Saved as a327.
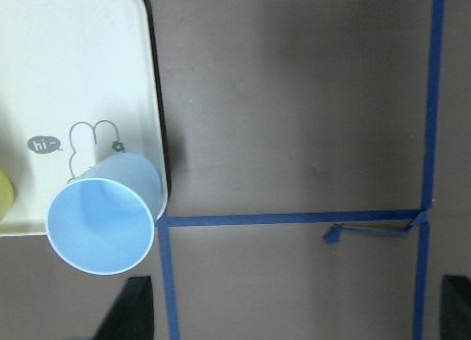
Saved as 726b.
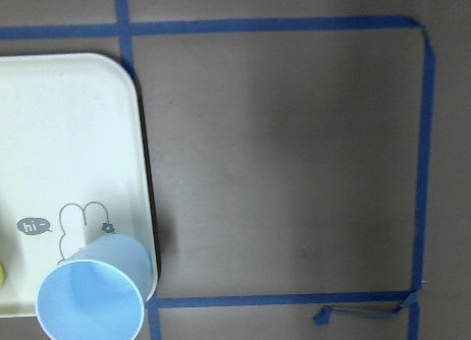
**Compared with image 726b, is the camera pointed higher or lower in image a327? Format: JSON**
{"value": "lower"}

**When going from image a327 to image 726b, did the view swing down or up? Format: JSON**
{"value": "up"}

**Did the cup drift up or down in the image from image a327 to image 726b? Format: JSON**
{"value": "down"}

